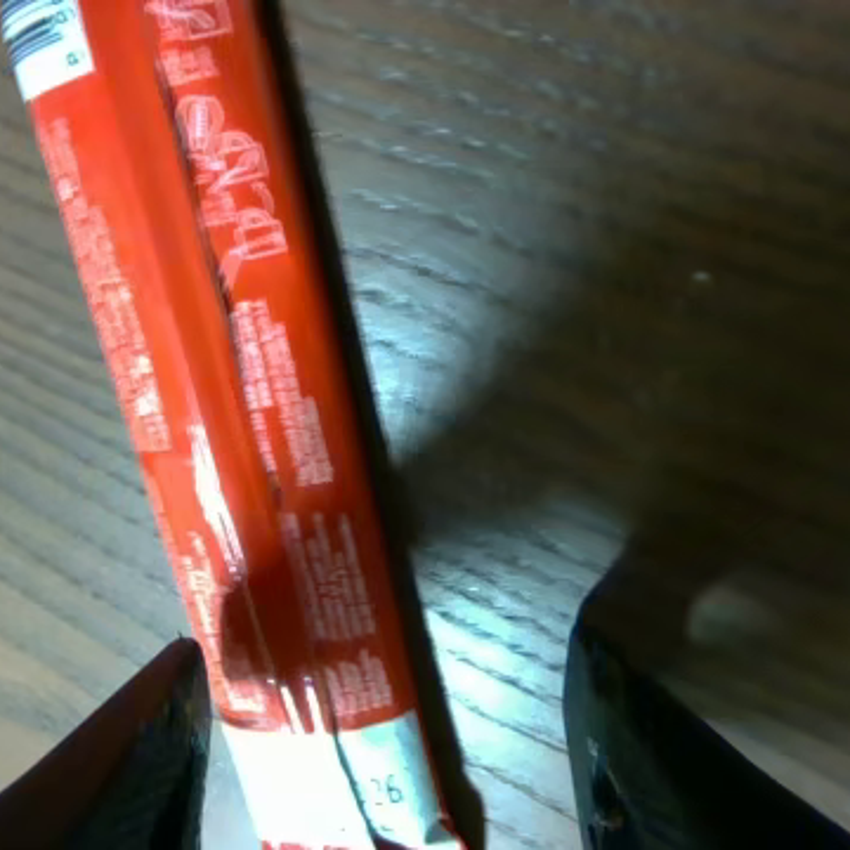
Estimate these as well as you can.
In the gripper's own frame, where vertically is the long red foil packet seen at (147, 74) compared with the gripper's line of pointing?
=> A correction of 7 centimetres up.
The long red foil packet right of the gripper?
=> Nope.
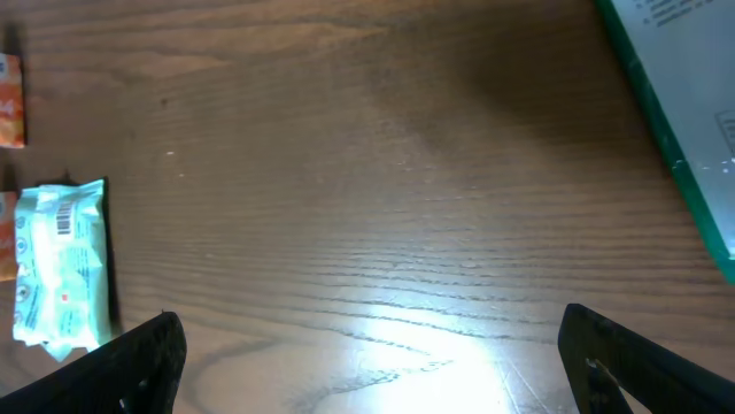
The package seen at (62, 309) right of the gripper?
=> Nope.
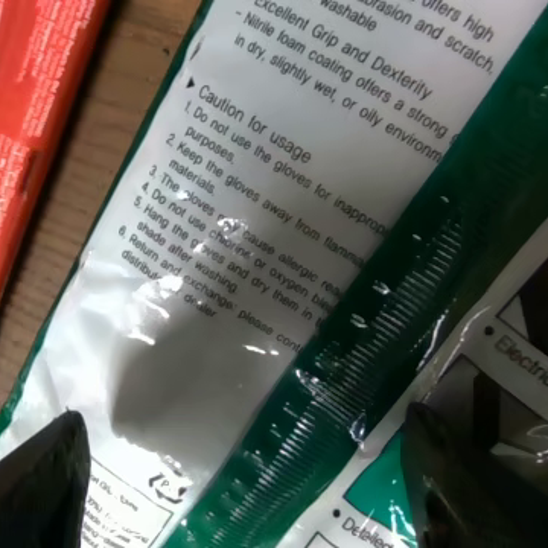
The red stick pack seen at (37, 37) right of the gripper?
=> Nope.
